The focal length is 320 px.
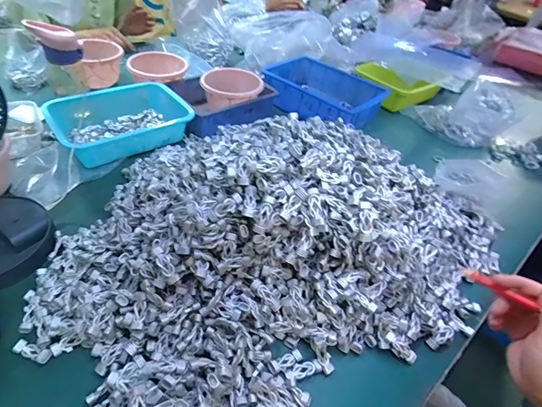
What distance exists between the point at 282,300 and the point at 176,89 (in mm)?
614

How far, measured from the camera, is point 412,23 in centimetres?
127.6

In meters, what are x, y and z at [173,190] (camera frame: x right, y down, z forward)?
(-0.131, -0.017, 0.421)

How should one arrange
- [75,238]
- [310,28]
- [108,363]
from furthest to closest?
[310,28] > [75,238] > [108,363]

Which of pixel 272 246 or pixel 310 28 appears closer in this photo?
pixel 272 246

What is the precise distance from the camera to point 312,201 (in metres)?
0.39

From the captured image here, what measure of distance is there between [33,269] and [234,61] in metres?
0.83

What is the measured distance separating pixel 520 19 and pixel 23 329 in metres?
1.97

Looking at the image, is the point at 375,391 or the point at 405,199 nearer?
the point at 375,391

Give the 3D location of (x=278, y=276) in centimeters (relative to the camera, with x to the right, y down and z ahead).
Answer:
(0.8, 9.5, 42.3)

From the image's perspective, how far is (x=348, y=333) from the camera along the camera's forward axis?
421mm

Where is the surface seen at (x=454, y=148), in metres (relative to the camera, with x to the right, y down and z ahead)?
(0.439, -0.132, 0.828)

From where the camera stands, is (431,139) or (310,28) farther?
(310,28)

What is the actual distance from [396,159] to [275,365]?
323 mm

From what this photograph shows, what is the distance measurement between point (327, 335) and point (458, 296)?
20.7 cm

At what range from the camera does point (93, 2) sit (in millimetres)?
995

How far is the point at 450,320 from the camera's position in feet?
1.54

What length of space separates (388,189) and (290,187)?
160mm

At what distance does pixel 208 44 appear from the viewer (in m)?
1.00

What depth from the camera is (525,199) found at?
70.3 centimetres

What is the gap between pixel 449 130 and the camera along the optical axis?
83.3 cm

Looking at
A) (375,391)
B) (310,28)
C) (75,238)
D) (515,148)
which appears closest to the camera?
(375,391)

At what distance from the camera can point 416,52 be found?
3.518ft
